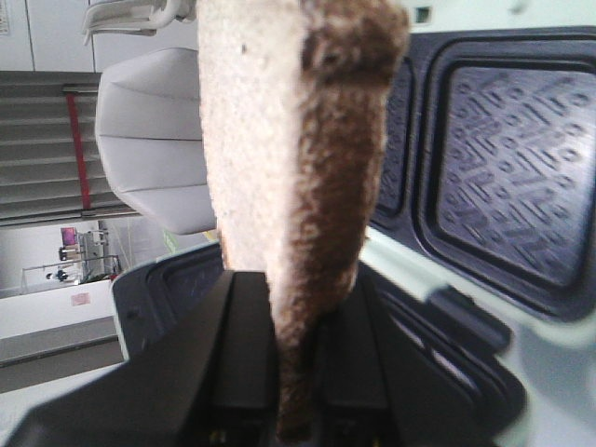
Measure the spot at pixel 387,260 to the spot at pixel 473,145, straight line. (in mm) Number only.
99

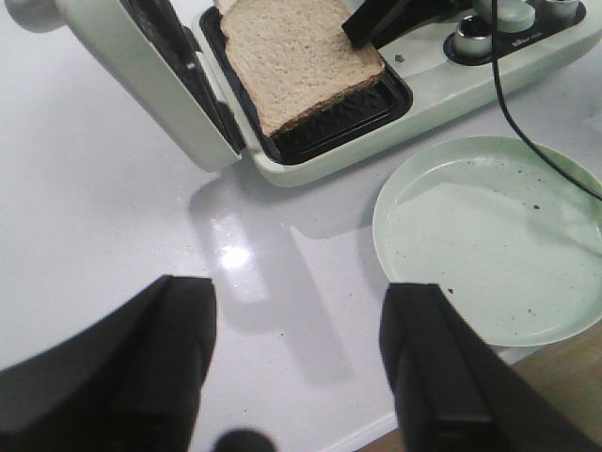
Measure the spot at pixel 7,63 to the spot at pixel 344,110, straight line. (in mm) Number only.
501

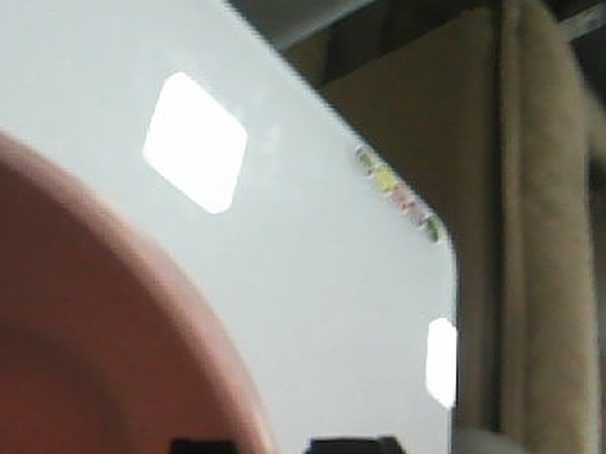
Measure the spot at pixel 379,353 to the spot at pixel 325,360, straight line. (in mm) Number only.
82

